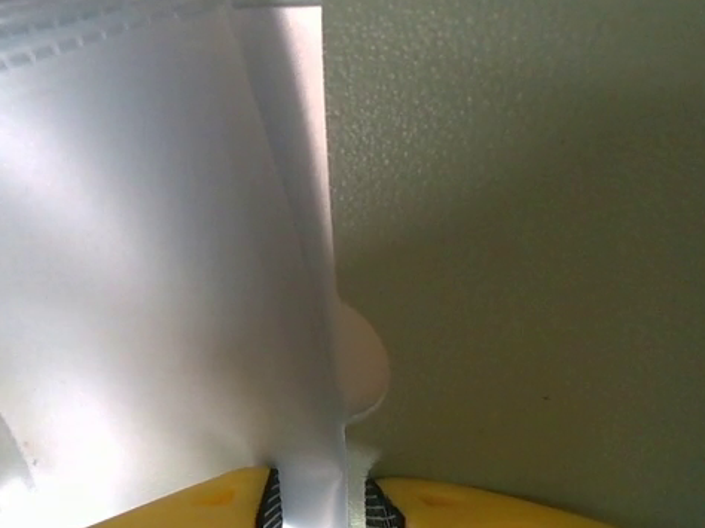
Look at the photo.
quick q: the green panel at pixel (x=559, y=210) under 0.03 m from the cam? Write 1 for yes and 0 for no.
0
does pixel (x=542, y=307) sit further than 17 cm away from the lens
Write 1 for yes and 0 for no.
0
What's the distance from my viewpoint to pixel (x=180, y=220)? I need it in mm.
~77 mm
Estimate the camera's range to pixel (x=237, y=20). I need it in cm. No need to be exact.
~7 cm
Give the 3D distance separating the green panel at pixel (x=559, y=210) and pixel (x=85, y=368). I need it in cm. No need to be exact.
~8 cm
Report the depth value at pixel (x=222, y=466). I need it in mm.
~98 mm
